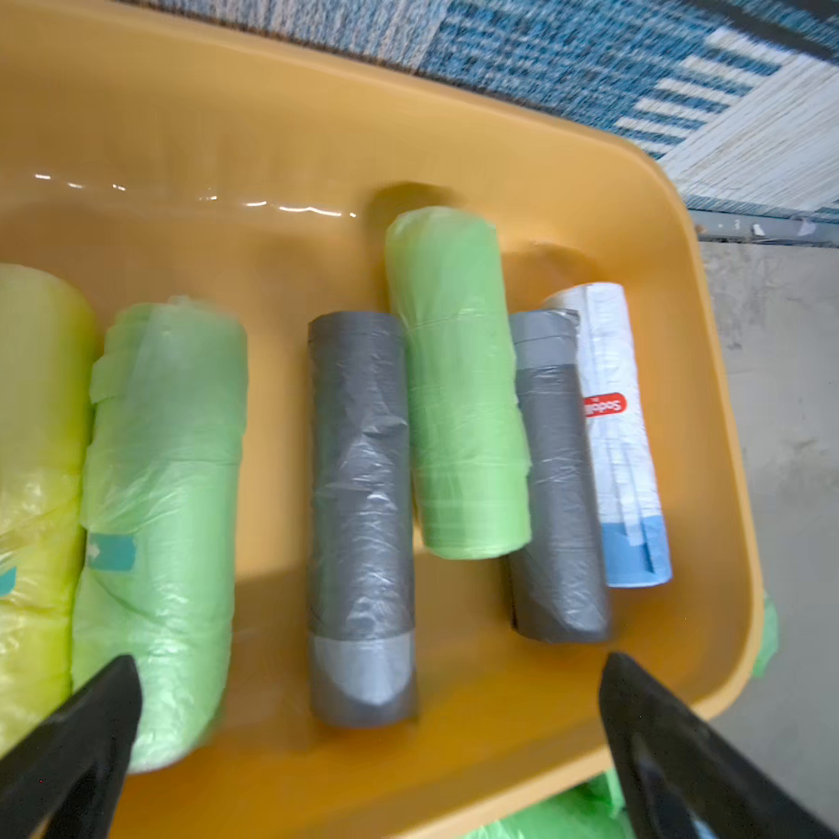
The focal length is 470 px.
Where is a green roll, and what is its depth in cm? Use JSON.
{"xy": [444, 260], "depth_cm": 19.6}
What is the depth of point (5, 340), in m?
0.14
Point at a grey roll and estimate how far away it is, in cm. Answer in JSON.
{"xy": [360, 575], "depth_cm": 16.4}
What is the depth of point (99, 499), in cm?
14.2
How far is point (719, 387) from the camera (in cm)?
22.3
